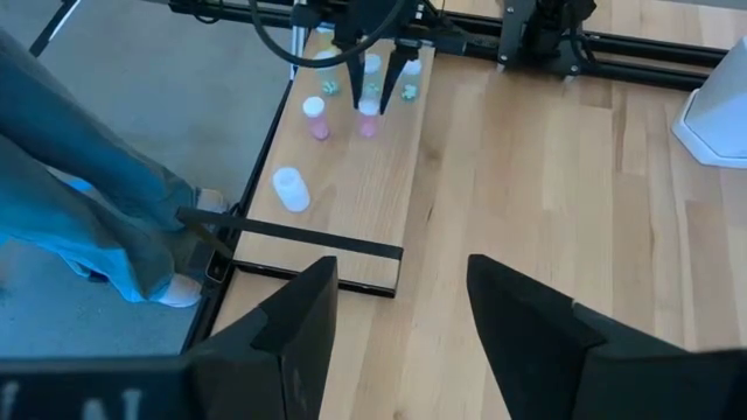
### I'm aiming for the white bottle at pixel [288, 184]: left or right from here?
With respect to the fingers, the white bottle at pixel [288, 184] is located on the left.

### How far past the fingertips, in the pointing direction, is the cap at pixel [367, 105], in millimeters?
Along where the gripper points, the separation between its tips and the cap at pixel [367, 105] is 347 mm.

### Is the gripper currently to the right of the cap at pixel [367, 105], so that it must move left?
Yes

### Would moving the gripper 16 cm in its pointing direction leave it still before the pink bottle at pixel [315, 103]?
Yes

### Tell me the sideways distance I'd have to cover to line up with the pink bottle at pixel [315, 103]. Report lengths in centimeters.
I need to move sideways to line up with the pink bottle at pixel [315, 103], and the move is 8.1 cm to the left.

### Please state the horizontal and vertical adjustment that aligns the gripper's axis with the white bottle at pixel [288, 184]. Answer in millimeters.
To line the gripper up with the white bottle at pixel [288, 184] in its own frame, it should move 105 mm to the left and 69 mm down.

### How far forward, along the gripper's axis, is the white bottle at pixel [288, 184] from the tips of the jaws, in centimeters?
Along the tool axis, the white bottle at pixel [288, 184] sits beyond the tool tip by 30.7 cm.

